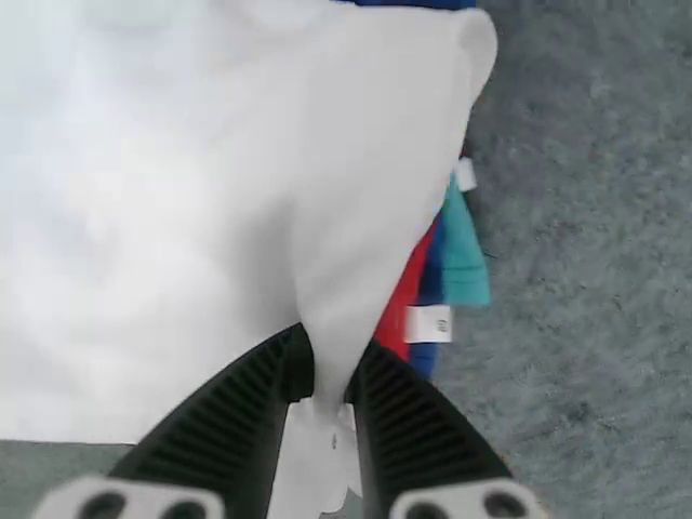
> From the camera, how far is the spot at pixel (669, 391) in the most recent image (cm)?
26.7
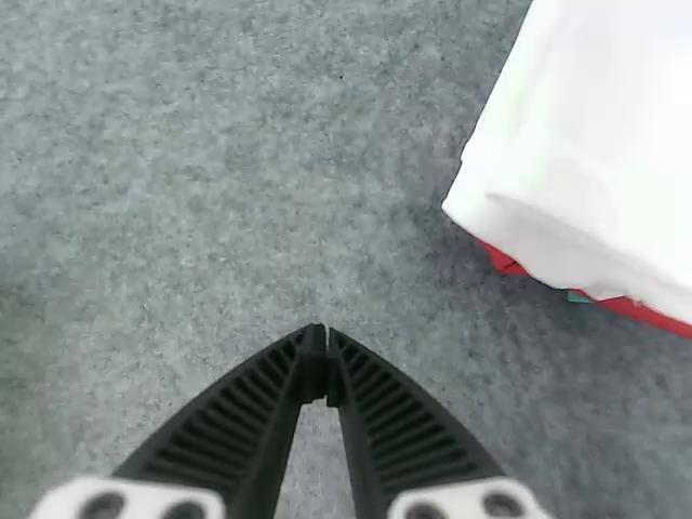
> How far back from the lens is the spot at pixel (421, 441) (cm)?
9.0
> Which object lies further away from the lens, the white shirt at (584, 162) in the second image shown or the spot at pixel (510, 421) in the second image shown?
spot at pixel (510, 421) in the second image shown
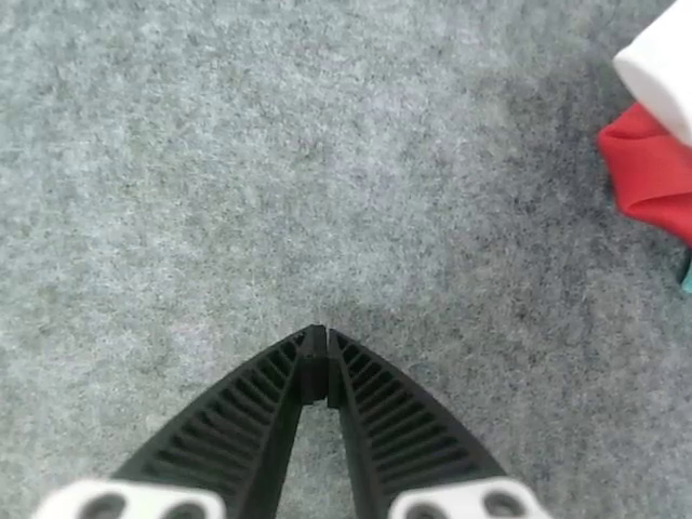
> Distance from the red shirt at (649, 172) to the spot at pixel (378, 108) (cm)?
7.3
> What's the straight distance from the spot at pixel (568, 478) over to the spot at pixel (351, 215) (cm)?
9.7
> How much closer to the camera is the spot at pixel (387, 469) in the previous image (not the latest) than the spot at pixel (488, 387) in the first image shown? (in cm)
17.6
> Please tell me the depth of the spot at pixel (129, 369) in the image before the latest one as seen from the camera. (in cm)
22.4
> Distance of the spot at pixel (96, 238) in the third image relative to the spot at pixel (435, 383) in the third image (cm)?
10.2
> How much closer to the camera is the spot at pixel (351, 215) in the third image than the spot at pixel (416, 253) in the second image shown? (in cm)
7.7
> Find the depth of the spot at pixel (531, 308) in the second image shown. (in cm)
20.9
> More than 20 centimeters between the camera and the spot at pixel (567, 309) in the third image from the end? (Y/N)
Y
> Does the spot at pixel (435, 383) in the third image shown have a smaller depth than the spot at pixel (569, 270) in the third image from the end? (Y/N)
Y
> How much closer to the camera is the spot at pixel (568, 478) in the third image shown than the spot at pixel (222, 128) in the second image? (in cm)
9.7
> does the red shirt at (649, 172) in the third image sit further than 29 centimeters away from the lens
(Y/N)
N
